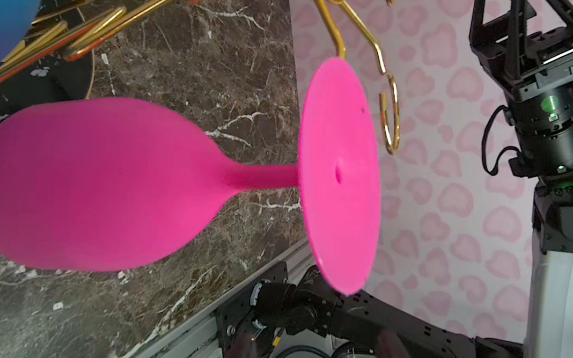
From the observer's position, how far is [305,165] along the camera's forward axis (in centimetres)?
10.0

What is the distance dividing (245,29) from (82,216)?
541 mm

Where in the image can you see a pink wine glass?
[103,187]

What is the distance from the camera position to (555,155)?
0.343 meters

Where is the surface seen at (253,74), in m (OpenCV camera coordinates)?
(-0.058, -0.177, 0.642)

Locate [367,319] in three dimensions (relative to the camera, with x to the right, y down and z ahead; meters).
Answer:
(0.109, 0.172, 0.486)

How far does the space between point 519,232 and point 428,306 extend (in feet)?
0.820

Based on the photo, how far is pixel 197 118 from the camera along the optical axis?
0.511 metres

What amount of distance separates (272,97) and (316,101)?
60.3cm

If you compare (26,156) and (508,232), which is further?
(508,232)

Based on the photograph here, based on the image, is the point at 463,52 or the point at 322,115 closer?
the point at 322,115

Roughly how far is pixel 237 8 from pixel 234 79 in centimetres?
12.1

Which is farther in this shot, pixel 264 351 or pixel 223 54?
pixel 264 351

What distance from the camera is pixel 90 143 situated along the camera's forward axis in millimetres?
153

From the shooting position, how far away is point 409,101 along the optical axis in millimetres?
776

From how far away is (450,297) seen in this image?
79.4 cm

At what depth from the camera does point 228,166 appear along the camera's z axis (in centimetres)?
15.7

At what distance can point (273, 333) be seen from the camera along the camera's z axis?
2.065 feet
